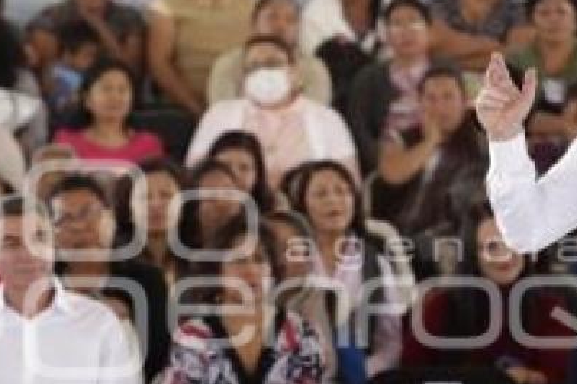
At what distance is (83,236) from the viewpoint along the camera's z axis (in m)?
13.1

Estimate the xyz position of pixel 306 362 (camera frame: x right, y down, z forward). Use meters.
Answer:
(0.05, 0.44, 11.70)

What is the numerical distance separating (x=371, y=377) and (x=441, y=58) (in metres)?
4.49

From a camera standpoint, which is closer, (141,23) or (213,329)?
(213,329)

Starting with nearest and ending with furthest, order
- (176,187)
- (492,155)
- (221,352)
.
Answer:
(492,155) → (221,352) → (176,187)

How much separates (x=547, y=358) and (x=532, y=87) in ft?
16.7

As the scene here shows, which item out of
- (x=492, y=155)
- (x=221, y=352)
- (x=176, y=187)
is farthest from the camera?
(x=176, y=187)

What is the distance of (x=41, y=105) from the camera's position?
15945 millimetres

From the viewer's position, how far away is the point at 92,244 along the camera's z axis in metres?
13.1

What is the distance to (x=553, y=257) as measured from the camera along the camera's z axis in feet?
43.9

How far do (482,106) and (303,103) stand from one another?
802 cm

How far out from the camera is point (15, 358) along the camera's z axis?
11607 millimetres

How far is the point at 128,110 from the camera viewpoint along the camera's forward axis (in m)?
15.3

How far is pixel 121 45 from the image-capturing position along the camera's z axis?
16548 millimetres

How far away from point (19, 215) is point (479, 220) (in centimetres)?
195

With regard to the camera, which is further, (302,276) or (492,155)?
(302,276)

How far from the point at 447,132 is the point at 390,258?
142cm

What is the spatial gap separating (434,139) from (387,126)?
537mm

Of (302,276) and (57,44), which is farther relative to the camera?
(57,44)

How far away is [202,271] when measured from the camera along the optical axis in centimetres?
1225

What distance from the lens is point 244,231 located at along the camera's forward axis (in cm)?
1234

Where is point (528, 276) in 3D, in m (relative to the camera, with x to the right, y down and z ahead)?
(0.69, 0.24, 12.93)

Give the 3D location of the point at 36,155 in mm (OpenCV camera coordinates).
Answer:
(-847, -122, 15253)
